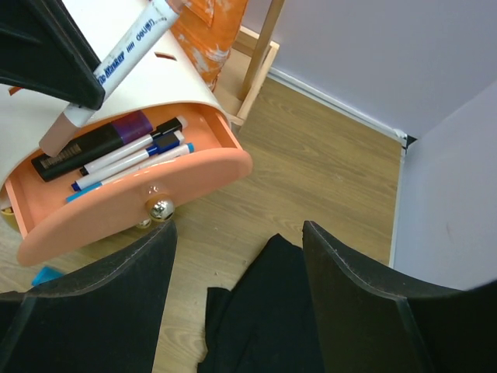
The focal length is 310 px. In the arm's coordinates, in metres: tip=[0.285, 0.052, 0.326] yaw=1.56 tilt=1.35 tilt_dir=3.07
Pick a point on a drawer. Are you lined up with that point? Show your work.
Drawer: at (56, 227)
Spot straight below the gripper: (185, 302)
Error right in the picture ≈ -0.107 m
Error up in the picture ≈ 0.021 m
Picture right, in the arm's axes = (cos(yaw), sin(yaw)) = (cos(1.56), sin(1.56)) = (0.011, 1.000)
Picture up, in the arm's axes = (-sin(yaw), cos(yaw)) = (-1.000, 0.011)
Move = error right × picture right + error up × picture up = -0.107 × (0.011, 1.000) + 0.021 × (-1.000, 0.011) = (-0.022, -0.107) m
Target = tip + move = (0.285, 0.052) + (-0.022, -0.107) = (0.263, -0.055) m
Distance to move = √((-0.022)² + (-0.107)²) = 0.109 m
Lined up (within 0.02 m)? 0.109 ≥ 0.02, so no
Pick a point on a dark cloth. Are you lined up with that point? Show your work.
Dark cloth: at (261, 329)
Spot straight below the gripper: (185, 302)
Error right in the picture ≈ 0.101 m
Error up in the picture ≈ -0.034 m
Picture right, in the arm's axes = (cos(yaw), sin(yaw)) = (cos(1.56), sin(1.56)) = (0.011, 1.000)
Picture up, in the arm's axes = (-sin(yaw), cos(yaw)) = (-1.000, 0.011)
Move = error right × picture right + error up × picture up = 0.101 × (0.011, 1.000) + (-0.034) × (-1.000, 0.011) = (0.035, 0.101) m
Target = tip + move = (0.285, 0.052) + (0.035, 0.101) = (0.320, 0.153) m
Distance to move = √(0.035² + 0.101²) = 0.107 m
Lined up (within 0.02 m)? 0.107 ≥ 0.02, so no
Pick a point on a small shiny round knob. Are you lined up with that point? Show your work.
Small shiny round knob: at (159, 206)
Spot straight below the gripper: (185, 302)
Error right in the picture ≈ -0.043 m
Error up in the picture ≈ 0.048 m
Picture right, in the arm's axes = (cos(yaw), sin(yaw)) = (cos(1.56), sin(1.56)) = (0.011, 1.000)
Picture up, in the arm's axes = (-sin(yaw), cos(yaw)) = (-1.000, 0.011)
Move = error right × picture right + error up × picture up = -0.043 × (0.011, 1.000) + 0.048 × (-1.000, 0.011) = (-0.048, -0.042) m
Target = tip + move = (0.285, 0.052) + (-0.048, -0.042) = (0.237, 0.010) m
Distance to move = √((-0.048)² + (-0.042)²) = 0.064 m
Lined up (within 0.02 m)? 0.064 ≥ 0.02, so no
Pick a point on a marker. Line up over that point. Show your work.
Marker: at (178, 123)
Spot straight below the gripper: (185, 302)
Error right in the picture ≈ -0.036 m
Error up in the picture ≈ 0.148 m
Picture right, in the arm's axes = (cos(yaw), sin(yaw)) = (cos(1.56), sin(1.56)) = (0.011, 1.000)
Picture up, in the arm's axes = (-sin(yaw), cos(yaw)) = (-1.000, 0.011)
Move = error right × picture right + error up × picture up = -0.036 × (0.011, 1.000) + 0.148 × (-1.000, 0.011) = (-0.148, -0.034) m
Target = tip + move = (0.285, 0.052) + (-0.148, -0.034) = (0.137, 0.018) m
Distance to move = √((-0.148)² + (-0.034)²) = 0.152 m
Lined up before the move (within 0.02 m)? 0.152 ≥ 0.02, so no
